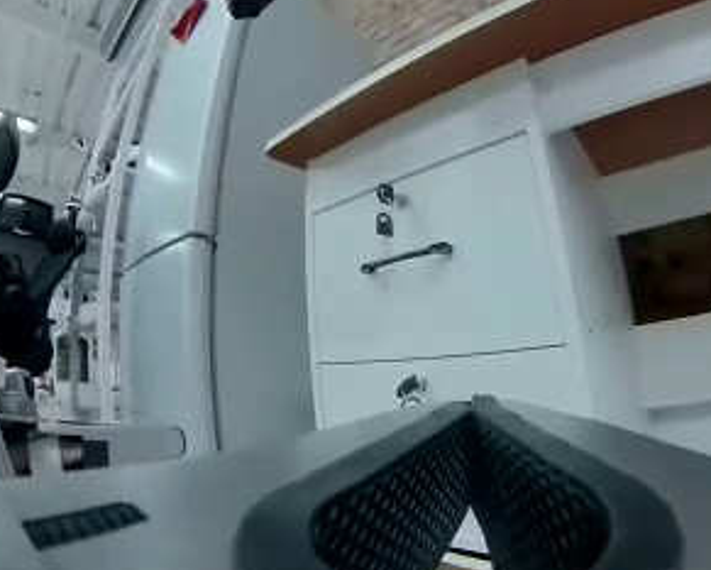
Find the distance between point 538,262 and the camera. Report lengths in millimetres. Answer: Approximately 269 millimetres
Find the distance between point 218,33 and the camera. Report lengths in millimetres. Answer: Approximately 763 millimetres
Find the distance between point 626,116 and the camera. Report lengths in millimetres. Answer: Approximately 368 millimetres
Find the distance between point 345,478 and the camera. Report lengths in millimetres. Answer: Approximately 78 millimetres
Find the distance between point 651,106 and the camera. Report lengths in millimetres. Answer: Approximately 339 millimetres
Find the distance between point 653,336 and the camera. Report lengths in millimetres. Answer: Approximately 485 millimetres
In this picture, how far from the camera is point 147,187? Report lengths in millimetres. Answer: Approximately 922 millimetres
